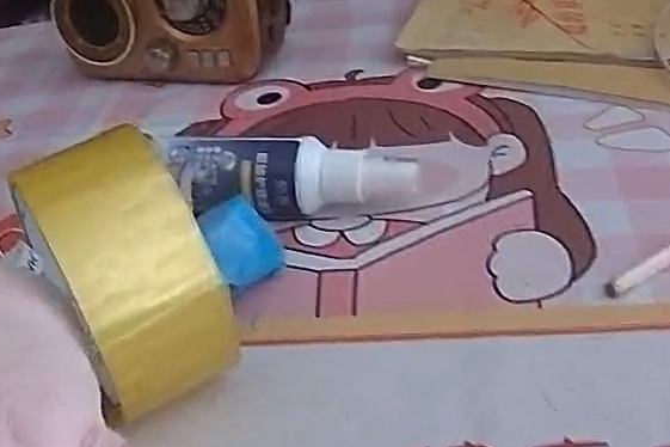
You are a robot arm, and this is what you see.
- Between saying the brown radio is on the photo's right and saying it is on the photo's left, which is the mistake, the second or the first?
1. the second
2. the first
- 2
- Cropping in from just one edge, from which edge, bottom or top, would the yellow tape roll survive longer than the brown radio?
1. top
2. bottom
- 1
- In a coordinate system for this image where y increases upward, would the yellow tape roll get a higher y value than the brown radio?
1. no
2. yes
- 1
